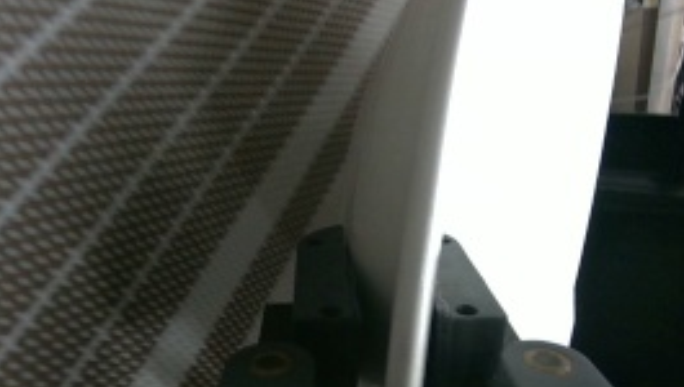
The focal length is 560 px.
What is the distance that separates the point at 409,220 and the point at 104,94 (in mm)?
51

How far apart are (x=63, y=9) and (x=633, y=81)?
7.179ft

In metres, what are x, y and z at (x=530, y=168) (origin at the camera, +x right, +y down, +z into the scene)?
(0.072, -0.009, 0.216)

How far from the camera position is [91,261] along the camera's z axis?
0.086 metres

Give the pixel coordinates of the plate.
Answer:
[411,166]

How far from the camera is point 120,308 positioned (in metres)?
0.092

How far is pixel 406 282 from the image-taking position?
0.069 meters

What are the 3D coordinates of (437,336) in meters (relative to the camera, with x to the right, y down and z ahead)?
(0.012, 0.019, 0.072)

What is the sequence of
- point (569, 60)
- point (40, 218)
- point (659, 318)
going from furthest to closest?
point (659, 318), point (569, 60), point (40, 218)

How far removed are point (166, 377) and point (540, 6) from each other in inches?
6.24

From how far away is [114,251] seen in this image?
0.090 metres

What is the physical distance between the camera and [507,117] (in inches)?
7.97

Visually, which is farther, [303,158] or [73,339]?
[303,158]

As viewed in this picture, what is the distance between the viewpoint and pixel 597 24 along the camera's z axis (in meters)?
0.201

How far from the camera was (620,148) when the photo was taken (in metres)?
1.560

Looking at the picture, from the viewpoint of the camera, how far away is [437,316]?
0.073 metres

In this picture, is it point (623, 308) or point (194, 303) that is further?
point (623, 308)
